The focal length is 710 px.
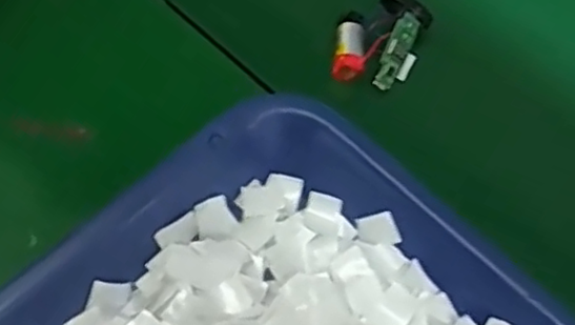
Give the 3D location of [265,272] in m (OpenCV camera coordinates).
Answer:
(-0.010, 0.050, 0.319)

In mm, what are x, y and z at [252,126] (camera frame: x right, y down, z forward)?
(-16, -16, 326)

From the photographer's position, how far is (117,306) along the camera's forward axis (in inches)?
11.83

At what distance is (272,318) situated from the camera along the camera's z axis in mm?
299

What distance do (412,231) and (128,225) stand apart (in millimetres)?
125

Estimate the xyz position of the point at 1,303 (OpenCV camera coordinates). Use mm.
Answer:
(-112, 55, 276)

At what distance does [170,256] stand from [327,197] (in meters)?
0.078

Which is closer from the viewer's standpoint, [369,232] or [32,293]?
[32,293]

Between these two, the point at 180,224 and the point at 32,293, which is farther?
the point at 180,224

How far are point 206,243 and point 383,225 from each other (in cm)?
8.0

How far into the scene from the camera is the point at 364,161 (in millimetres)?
319

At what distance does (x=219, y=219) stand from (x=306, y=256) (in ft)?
0.142

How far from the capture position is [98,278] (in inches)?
11.65

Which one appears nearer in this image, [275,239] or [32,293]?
[32,293]

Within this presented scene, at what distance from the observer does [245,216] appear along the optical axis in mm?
332

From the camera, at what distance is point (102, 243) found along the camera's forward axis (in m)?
0.296

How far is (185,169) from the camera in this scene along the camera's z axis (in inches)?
12.44

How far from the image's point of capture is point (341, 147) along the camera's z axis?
1.050 ft

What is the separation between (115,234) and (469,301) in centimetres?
15.5

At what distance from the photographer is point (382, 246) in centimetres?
32.4

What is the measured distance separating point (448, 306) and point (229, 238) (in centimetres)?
10.2
